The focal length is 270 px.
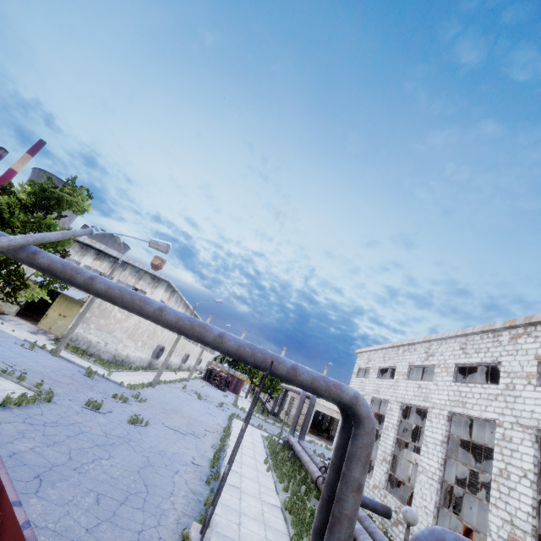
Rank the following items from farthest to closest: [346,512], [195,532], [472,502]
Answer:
[472,502] → [195,532] → [346,512]

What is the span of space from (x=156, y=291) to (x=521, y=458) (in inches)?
1170

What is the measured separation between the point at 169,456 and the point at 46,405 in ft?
19.2

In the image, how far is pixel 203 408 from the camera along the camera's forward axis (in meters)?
26.5

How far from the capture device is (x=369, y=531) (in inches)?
427

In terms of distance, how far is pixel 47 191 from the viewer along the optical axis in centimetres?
1316

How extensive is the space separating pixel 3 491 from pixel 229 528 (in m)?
9.22

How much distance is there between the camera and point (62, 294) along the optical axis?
93.9ft

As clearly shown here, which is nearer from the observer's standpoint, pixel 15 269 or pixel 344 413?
pixel 344 413

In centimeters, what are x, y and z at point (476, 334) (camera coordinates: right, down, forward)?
(1089, 338, 1431)

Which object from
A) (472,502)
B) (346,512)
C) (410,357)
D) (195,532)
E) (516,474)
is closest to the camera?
(346,512)

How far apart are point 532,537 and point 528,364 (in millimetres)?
5690

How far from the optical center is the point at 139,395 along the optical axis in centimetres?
1931

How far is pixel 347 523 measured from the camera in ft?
20.7

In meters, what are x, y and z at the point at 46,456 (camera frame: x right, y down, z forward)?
(-6.98, 5.77, 8.41)

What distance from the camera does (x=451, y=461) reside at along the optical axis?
13.8m

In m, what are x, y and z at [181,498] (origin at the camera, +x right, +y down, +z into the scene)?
(-3.11, 7.94, 9.43)

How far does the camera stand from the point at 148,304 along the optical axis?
301 inches

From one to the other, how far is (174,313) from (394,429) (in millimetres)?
17461

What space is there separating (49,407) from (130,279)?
19639 mm

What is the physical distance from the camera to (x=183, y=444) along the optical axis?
14.7 metres

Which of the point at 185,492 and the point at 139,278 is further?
the point at 139,278

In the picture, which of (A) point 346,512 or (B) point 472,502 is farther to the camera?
(B) point 472,502
